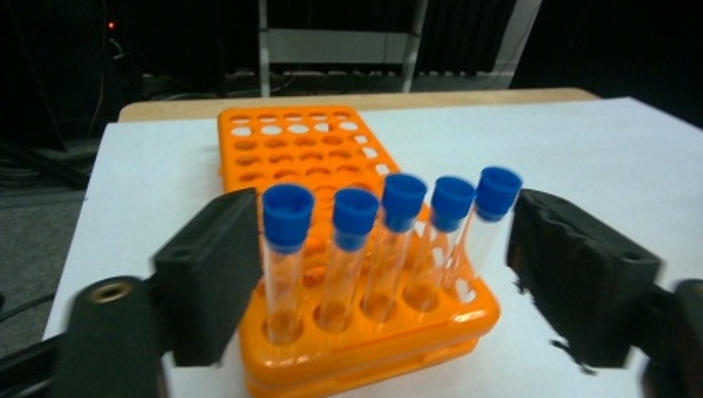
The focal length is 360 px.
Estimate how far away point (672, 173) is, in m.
0.427
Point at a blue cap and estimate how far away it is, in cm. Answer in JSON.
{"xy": [289, 201], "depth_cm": 11.3}
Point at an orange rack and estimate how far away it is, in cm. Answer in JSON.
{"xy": [310, 146], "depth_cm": 29.3}
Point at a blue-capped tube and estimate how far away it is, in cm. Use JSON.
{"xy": [355, 201], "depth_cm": 13.2}
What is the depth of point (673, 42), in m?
0.954
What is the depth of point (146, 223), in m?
0.263
